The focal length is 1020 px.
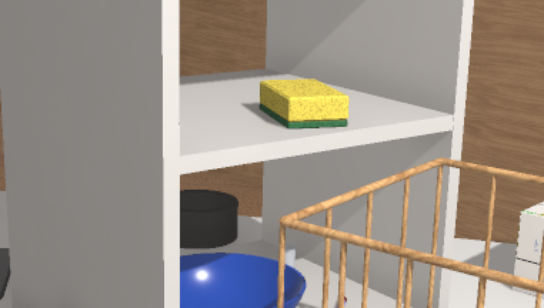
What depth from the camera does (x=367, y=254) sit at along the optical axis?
2.588 ft

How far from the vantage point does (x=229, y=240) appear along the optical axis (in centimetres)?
130.4

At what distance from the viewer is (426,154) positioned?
103.1 cm

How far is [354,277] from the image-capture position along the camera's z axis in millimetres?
1145

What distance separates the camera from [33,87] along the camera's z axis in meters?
0.968

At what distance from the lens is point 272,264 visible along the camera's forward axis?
105.8cm

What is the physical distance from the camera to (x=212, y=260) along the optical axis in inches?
42.26

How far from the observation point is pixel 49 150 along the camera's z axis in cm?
96.0
